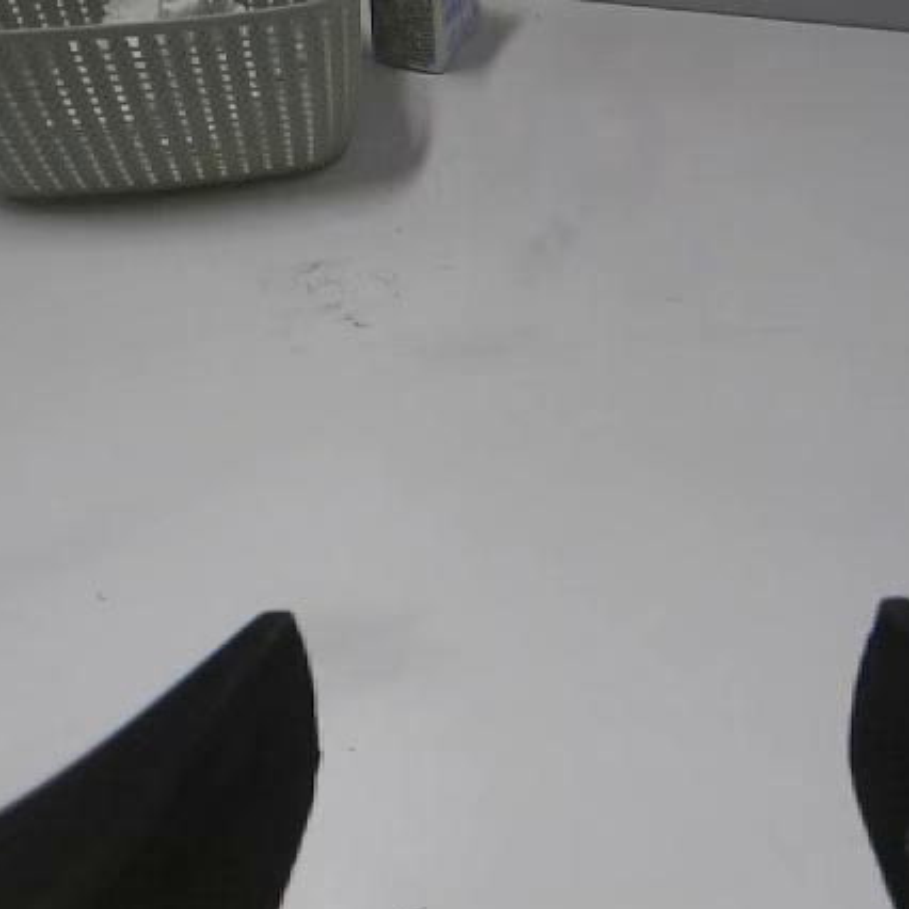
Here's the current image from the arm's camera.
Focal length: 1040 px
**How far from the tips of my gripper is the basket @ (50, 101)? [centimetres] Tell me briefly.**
My estimate: 44.3 cm.

